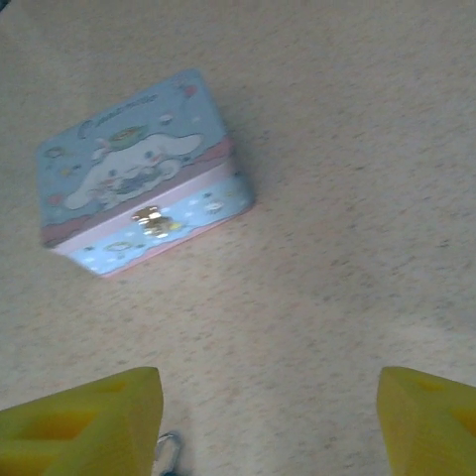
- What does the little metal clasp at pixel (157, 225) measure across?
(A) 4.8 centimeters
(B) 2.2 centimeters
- B
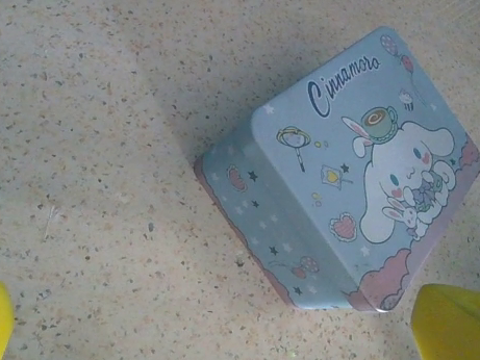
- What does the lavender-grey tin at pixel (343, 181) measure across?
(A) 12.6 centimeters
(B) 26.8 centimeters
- A
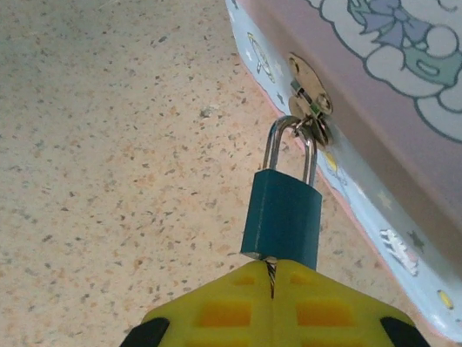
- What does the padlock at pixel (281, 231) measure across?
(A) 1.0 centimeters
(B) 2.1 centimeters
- B
